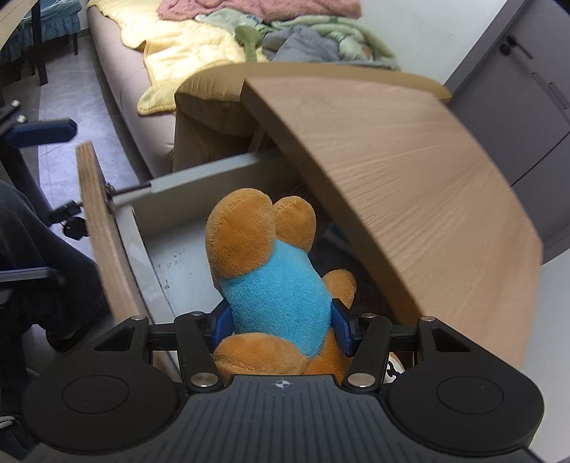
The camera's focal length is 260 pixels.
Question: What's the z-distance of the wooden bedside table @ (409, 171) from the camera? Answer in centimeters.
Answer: From the viewpoint of this photo, the wooden bedside table @ (409, 171) is 22.6 centimeters away.

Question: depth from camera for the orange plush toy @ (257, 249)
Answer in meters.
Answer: The distance between the lens and the orange plush toy @ (257, 249) is 0.123 meters.

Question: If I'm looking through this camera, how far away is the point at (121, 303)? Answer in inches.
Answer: The point at (121, 303) appears at a camera distance of 5.1 inches.

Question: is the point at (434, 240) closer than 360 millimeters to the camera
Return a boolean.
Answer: true

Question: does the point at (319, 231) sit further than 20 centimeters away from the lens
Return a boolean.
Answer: true

